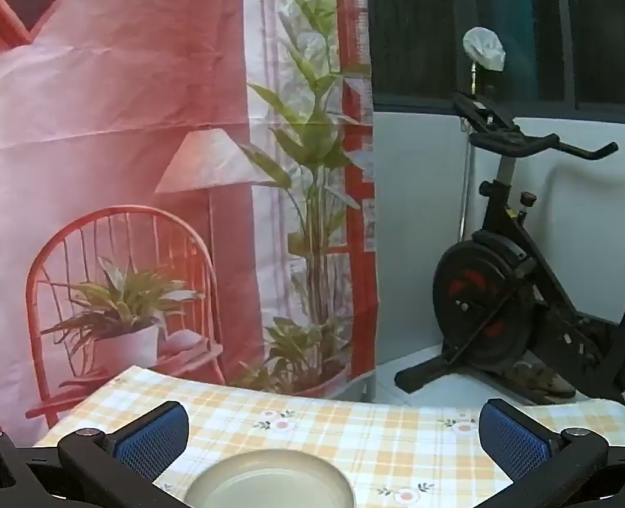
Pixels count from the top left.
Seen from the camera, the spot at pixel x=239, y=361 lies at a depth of 1.033 m.
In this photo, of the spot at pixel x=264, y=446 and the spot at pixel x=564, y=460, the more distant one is the spot at pixel x=264, y=446.
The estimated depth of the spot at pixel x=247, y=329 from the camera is 1.036 m.
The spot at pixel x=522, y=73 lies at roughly 1.656 m from the camera.
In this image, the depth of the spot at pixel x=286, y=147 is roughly 1.017 m.
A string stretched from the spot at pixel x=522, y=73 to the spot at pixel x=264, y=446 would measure 1.781 m.
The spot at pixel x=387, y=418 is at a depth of 0.629 m.
